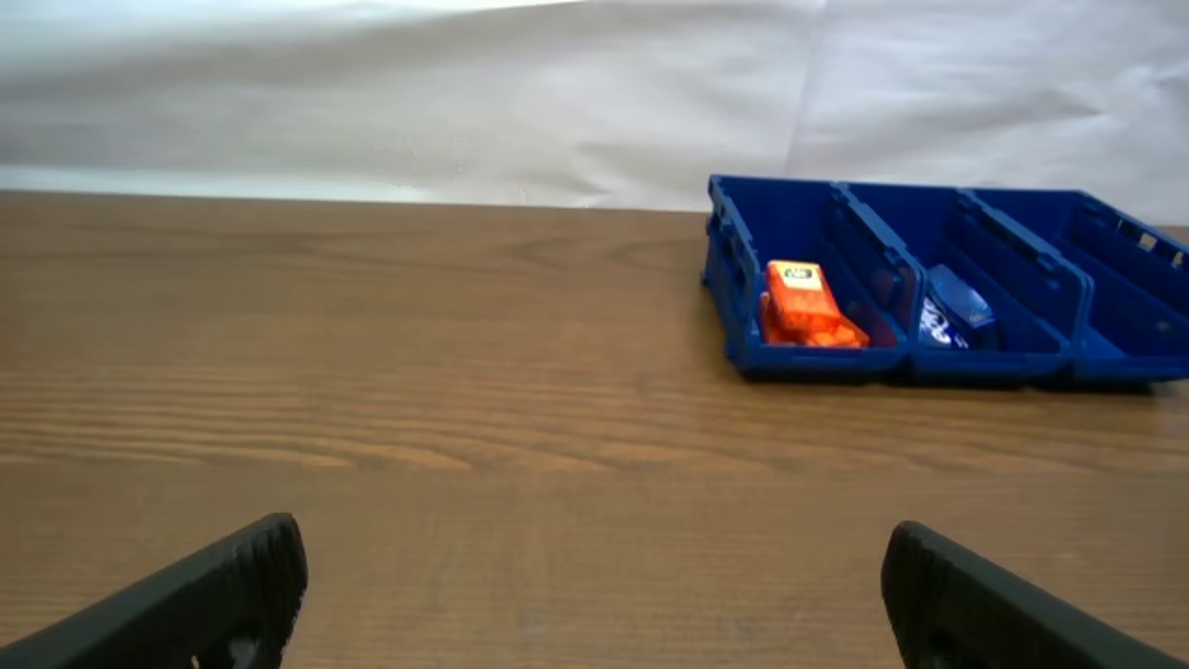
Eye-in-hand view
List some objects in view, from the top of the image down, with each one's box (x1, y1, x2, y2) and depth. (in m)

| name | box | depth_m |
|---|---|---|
| blue plastic bin | [702, 177, 921, 377] | 0.470 |
| blue plastic bin | [849, 184, 1089, 383] | 0.377 |
| blue plastic bin | [973, 190, 1189, 381] | 0.403 |
| orange snack packet | [767, 260, 843, 338] | 0.381 |
| blue packet | [927, 264, 998, 349] | 0.398 |
| blue packet | [918, 295, 970, 349] | 0.389 |

